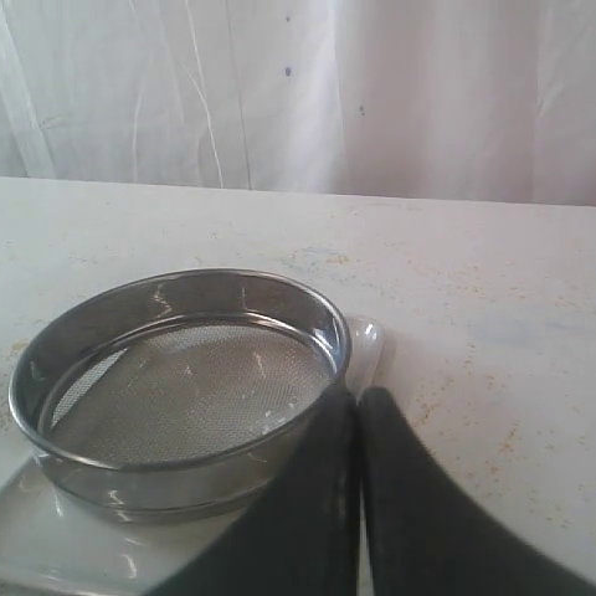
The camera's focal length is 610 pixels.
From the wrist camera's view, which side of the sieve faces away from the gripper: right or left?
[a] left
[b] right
a

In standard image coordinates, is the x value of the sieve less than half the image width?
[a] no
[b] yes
b

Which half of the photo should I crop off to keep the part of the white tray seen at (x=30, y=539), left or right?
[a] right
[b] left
a

